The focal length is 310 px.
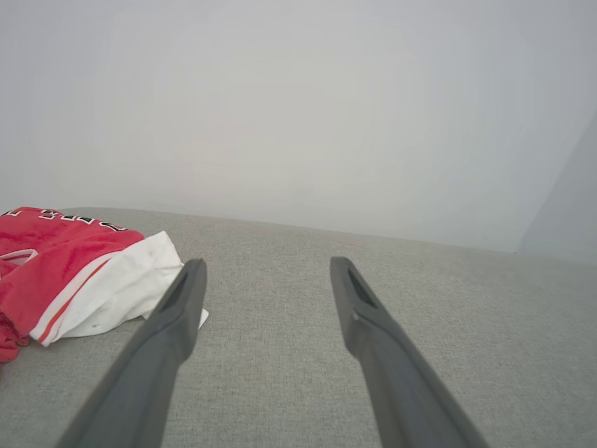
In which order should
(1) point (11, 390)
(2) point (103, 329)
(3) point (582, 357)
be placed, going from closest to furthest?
(1) point (11, 390), (2) point (103, 329), (3) point (582, 357)

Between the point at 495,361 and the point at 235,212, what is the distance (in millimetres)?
475

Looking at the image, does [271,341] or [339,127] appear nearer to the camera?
[271,341]

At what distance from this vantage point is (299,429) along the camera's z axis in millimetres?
205

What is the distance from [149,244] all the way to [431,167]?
0.589m

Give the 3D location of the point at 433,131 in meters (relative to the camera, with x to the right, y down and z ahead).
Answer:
(0.264, -0.182, 0.620)

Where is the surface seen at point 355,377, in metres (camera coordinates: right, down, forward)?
(0.043, 0.116, 0.240)

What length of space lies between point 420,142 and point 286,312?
0.490m

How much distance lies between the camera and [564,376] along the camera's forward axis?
273mm

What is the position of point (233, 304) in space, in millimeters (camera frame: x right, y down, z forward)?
(-59, 73, 280)

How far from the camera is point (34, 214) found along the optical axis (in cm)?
28.5

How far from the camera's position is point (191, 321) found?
0.277ft

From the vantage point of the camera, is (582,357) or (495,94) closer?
(582,357)

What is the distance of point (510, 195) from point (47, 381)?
868 mm

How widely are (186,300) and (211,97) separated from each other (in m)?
0.500

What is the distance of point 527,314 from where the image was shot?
332 millimetres

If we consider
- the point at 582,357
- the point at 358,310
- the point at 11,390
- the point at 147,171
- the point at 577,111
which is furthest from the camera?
the point at 577,111

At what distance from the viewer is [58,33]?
41.9 centimetres

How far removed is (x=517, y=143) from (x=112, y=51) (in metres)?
0.789

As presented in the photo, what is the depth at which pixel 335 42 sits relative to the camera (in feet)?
1.664

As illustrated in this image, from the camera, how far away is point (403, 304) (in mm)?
313

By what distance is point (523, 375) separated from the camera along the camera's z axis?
0.267m

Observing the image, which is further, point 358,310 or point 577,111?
point 577,111
